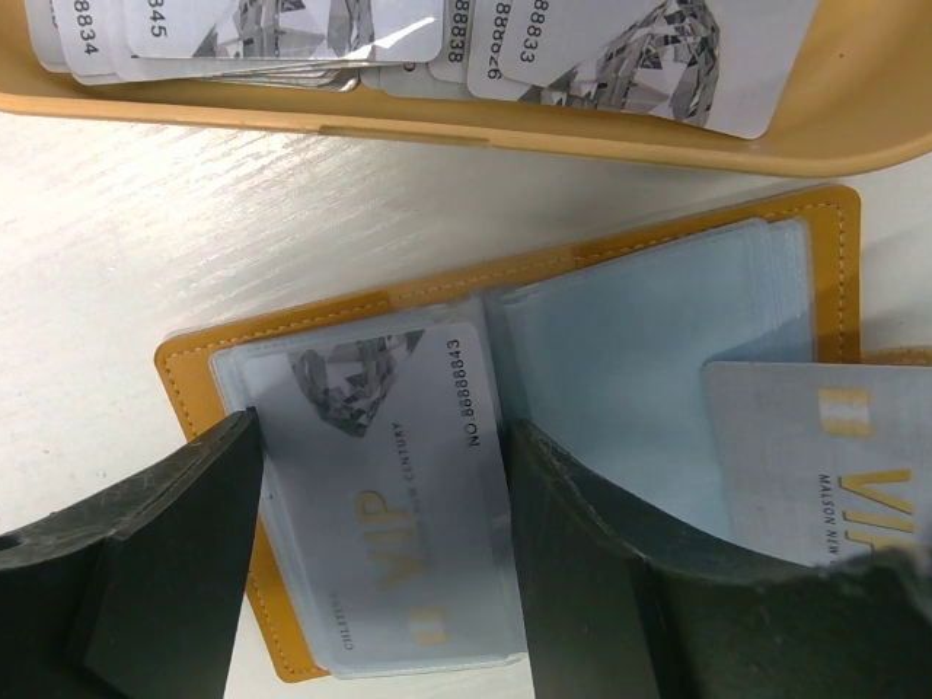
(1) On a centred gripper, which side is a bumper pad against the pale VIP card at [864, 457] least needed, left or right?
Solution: Left
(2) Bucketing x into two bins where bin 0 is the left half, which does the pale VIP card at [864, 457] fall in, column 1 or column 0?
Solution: Column 1
